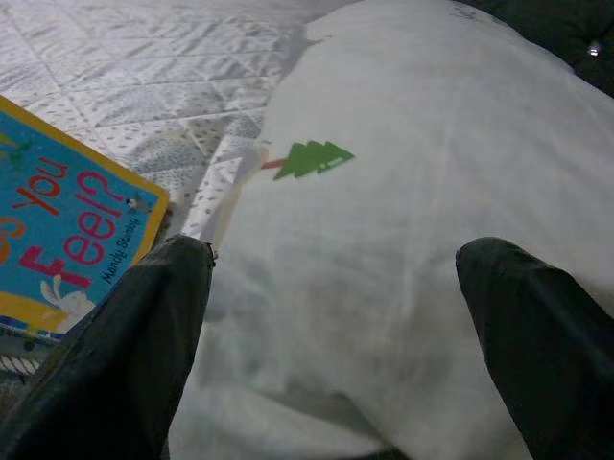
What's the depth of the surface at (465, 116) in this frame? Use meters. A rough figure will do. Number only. 0.23
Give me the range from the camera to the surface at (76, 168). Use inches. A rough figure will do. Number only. 12
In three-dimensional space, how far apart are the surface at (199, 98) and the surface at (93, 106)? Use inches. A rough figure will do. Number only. 5
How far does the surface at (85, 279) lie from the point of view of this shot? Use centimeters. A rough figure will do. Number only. 28
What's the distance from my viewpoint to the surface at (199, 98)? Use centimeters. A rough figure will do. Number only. 55
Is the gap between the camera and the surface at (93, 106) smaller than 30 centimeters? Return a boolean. False
